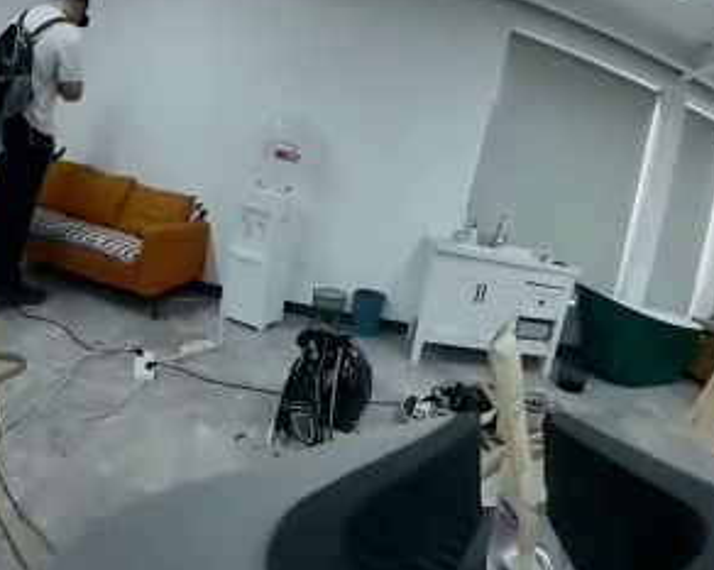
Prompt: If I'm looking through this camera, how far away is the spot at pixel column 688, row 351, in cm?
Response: roughly 216.9cm

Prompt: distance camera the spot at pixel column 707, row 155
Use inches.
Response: roughly 91.4in

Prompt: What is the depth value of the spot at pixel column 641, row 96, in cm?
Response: roughly 232.7cm

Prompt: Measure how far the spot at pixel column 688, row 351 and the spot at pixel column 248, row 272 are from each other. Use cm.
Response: roughly 337.7cm

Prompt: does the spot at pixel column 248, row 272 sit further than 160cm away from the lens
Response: yes

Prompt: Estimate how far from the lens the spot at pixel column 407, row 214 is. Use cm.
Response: roughly 271.1cm

